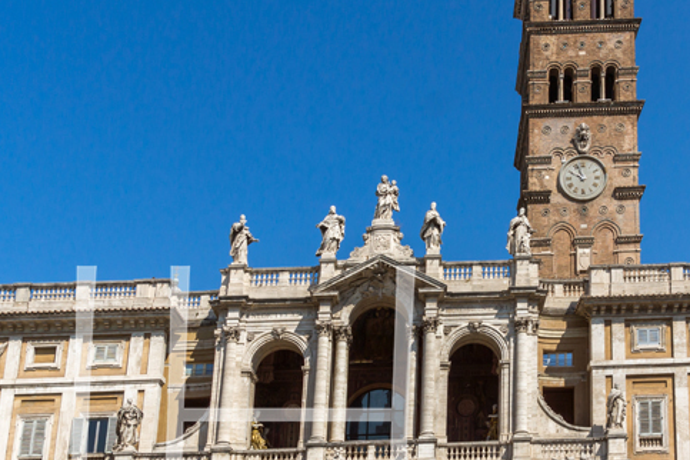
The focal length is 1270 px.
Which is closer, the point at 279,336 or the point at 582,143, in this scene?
the point at 279,336

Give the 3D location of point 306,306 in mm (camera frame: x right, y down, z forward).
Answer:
(-1523, 3045, 50522)

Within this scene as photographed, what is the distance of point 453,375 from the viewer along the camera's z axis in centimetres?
5217

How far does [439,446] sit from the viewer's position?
153 ft

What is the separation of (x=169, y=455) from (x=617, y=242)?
950 inches

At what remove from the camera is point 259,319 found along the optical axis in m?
50.6

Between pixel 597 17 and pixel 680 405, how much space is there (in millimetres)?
24447

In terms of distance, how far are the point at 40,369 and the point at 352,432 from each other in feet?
43.2

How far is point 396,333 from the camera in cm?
4927

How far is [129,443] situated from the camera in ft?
161

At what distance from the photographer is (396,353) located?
49043 millimetres

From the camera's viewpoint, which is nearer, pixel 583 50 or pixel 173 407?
pixel 173 407

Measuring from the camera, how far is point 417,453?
46.4 m

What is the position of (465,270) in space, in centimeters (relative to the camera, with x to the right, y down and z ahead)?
(478, 162, 5014)

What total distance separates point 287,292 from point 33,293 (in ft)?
37.1

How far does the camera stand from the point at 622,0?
6465 centimetres

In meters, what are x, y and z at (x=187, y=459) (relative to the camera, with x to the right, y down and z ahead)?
(-5.93, 8.68, 48.22)

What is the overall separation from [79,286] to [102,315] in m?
1.90

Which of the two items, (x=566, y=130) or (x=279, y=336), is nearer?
(x=279, y=336)

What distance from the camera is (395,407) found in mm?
47808

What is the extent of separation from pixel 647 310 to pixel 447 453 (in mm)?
9882
